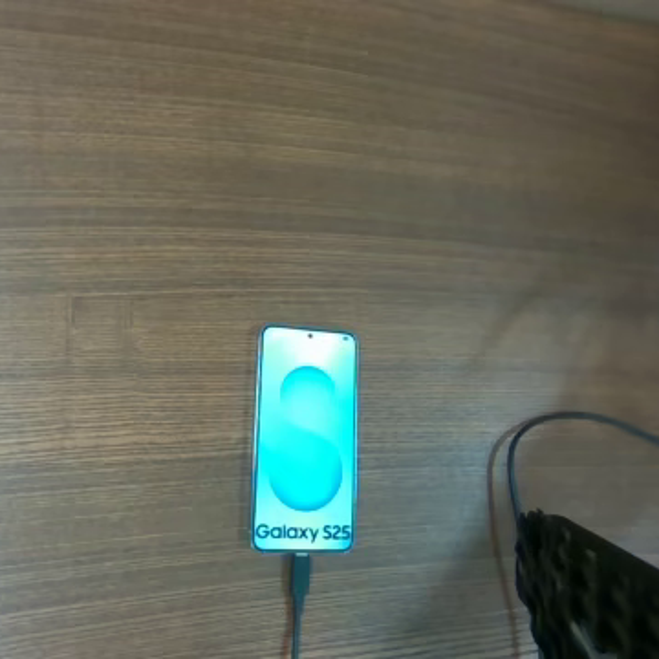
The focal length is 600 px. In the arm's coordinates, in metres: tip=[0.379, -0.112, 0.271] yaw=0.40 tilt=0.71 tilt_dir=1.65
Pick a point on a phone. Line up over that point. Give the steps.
Phone: at (306, 396)
Where the gripper would land: (129, 478)
Gap right in the image ≈ 0.113 m
Gap up in the image ≈ 0.054 m
Image right, in the arm's axes = (cos(yaw), sin(yaw)) = (cos(0.40), sin(0.40)) = (0.921, 0.389)
Image up, in the arm's axes = (-sin(yaw), cos(yaw)) = (-0.389, 0.921)
Move = gap right * image right + gap up * image up = 0.113 * (0.921, 0.389) + 0.054 * (-0.389, 0.921) = (0.083, 0.094) m
Goal = tip + move = (0.379, -0.112) + (0.083, 0.094) = (0.462, -0.018) m
Length of the move = sqrt(0.083^2 + 0.094^2) = 0.125 m
Lined up before moving (within 0.02 m)? 0.125 >= 0.02, so no
